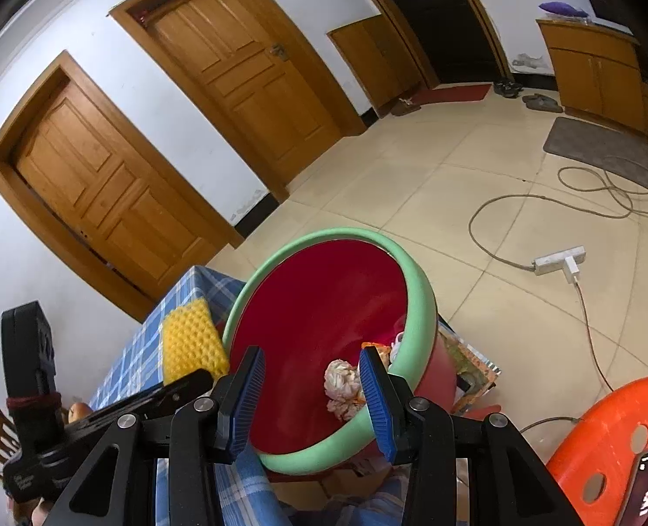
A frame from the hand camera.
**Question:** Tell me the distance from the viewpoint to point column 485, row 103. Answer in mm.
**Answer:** 1397 mm

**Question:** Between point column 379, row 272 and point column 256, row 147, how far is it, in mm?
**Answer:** 1860 mm

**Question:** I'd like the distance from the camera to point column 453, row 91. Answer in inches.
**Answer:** 69.2 in

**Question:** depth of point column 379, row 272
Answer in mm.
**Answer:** 303 mm

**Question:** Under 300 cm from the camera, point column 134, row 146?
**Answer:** yes

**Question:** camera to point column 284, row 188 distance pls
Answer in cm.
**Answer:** 188.3 cm

